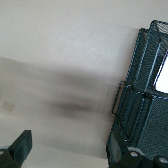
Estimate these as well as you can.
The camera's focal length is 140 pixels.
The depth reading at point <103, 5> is 32 centimetres.
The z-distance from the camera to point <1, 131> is 38 centimetres.
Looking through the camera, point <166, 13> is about 32 centimetres away.
